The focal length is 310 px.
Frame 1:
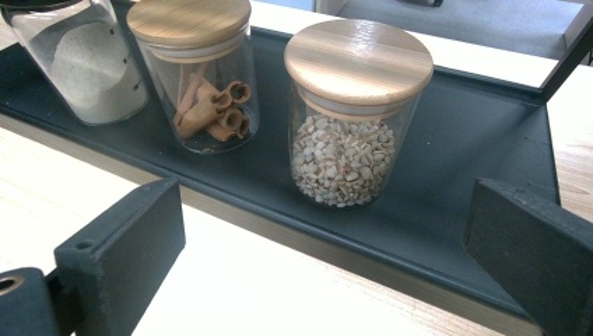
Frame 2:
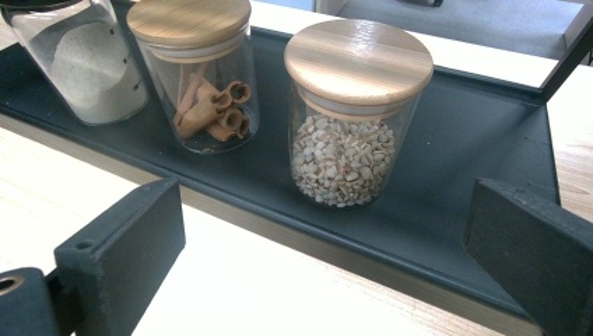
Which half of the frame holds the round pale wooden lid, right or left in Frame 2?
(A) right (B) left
(B)
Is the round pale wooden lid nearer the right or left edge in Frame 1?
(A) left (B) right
(A)
